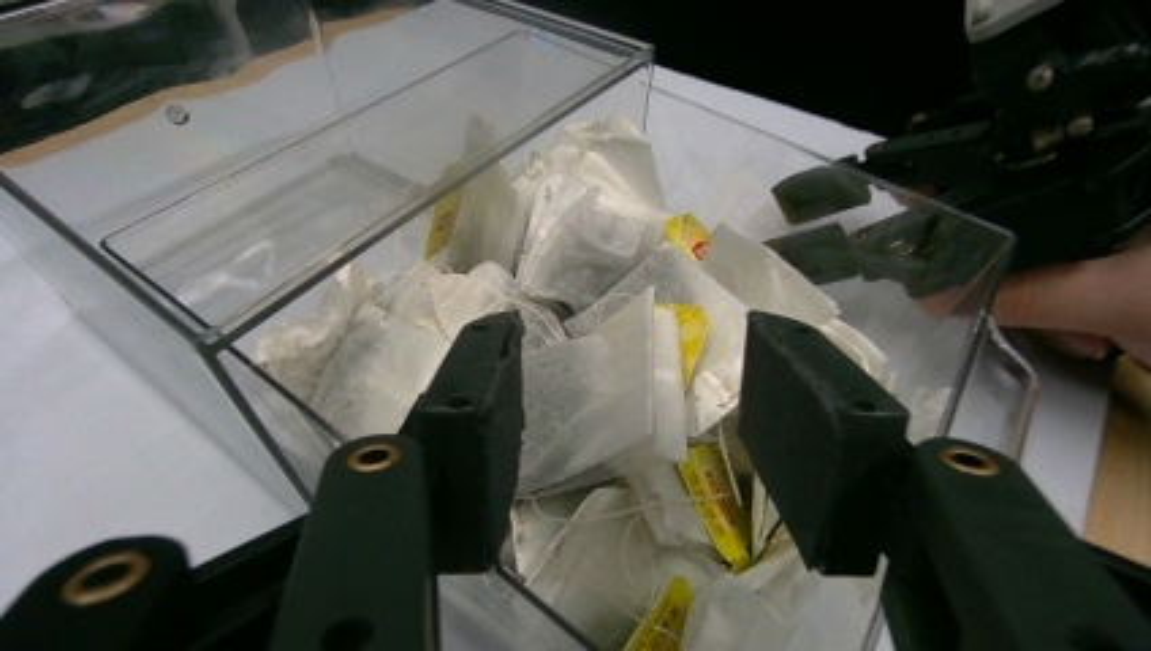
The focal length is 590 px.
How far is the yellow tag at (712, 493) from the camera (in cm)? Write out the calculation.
Real size: about 2.8 cm
Opposite edges: (692, 446), (743, 566)
Size in the image = sqrt((743 - 692)^2 + (566 - 446)^2) = 130 px
Distance = focal length * real size / size in the image = 590 * 2.8 / 130 = 12.7 cm
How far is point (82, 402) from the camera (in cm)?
22.4
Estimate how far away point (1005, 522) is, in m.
0.056
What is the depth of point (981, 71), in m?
0.178
